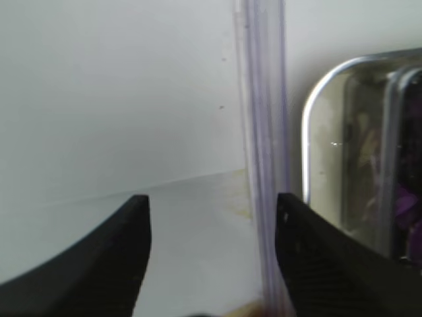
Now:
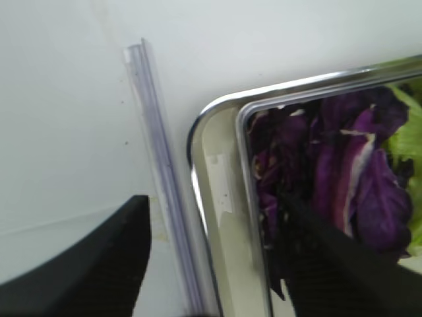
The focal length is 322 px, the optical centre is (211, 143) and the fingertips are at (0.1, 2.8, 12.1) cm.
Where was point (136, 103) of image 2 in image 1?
[240, 62]
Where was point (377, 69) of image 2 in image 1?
out of view
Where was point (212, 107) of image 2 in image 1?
[345, 68]
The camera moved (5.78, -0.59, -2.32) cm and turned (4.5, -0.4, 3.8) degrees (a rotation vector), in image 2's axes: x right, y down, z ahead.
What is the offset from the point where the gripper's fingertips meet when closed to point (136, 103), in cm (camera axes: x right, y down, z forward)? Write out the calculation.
Match in image 1: (240, 62)
Lens distortion: small
Corrected for the turn = (240, 62) rotated by (-4.5, 0.4, -3.8) degrees = (237, 87)
Parallax in x = 237 - 136 = 101 px
Pixels from centre = 237 - 211 = 26 px
Depth = (focal length * move right - pixels from centre * move ahead) / parallax = (322 * 5.78 - 26 * (-2.32)) / 101 = (1861.16 - (-60.32)) / 101 = 1921.48 / 101 = 19.0 cm
Right of the camera = (x - centre x) * depth / focal length = (136 - 211) * 19.0 / 322 = -4.4 cm
Down from the camera = (y - centre y) * depth / focal length = (103 - 143) * 19.0 / 322 = -2.4 cm
Offset = (right, down, depth) - fingertips = (-4.4, -2.4, 19.0) - (0.1, 2.8, 12.1) = (-4.5, -5.2, 6.9) cm
Is that point where the fingertips would close? no
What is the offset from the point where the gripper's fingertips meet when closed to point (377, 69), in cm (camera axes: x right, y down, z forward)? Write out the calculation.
Match in image 1: out of view, so can't triangulate
Depth by eye ≈ 18.1 cm
Right of the camera = (x - centre x) * depth / focal length = (377 - 211) * 18.1 / 322 = 9.3 cm
Down from the camera = (y - centre y) * depth / focal length = (69 - 143) * 18.1 / 322 = -4.2 cm
Offset = (right, down, depth) - fingertips = (9.3, -4.2, 18.1) - (0.1, 2.8, 12.1) = (9.2, -7.0, 6.0) cm
Is that point where the fingertips would close? no
